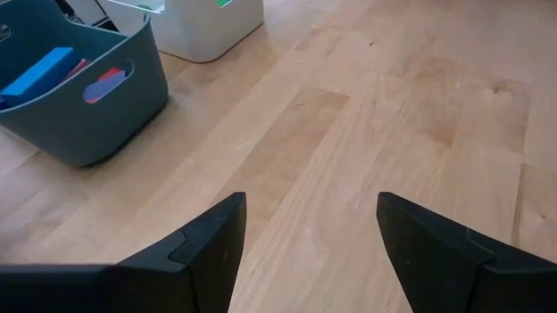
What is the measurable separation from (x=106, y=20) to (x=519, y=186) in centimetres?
49.3

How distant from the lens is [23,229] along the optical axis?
22.0 cm

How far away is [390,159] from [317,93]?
9.9 centimetres

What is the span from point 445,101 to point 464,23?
14.3 cm

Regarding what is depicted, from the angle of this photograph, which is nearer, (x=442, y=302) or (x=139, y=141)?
(x=442, y=302)

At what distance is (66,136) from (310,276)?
20.2 cm

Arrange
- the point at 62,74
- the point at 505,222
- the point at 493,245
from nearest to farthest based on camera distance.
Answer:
the point at 493,245
the point at 505,222
the point at 62,74

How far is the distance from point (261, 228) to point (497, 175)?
0.17 m

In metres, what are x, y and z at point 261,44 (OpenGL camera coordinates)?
(-0.020, 0.135, -0.348)

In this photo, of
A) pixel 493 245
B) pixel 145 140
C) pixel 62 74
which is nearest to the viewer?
pixel 493 245

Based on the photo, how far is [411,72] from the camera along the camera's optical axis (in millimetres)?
283

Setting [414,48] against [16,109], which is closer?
[16,109]

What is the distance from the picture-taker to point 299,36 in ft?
1.15

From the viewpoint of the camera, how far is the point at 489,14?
1.092ft

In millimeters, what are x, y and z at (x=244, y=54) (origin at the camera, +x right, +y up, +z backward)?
(-40, 119, -339)

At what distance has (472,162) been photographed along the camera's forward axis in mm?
210

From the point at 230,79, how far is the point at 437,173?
0.22 metres

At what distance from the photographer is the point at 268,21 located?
382 millimetres

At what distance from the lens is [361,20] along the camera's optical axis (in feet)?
1.17

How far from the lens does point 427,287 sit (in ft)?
0.24

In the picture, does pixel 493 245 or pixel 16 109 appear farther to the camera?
pixel 16 109

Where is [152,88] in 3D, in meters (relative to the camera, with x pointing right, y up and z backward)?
(-0.115, 0.062, -0.265)

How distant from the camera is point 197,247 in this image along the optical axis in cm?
6.6
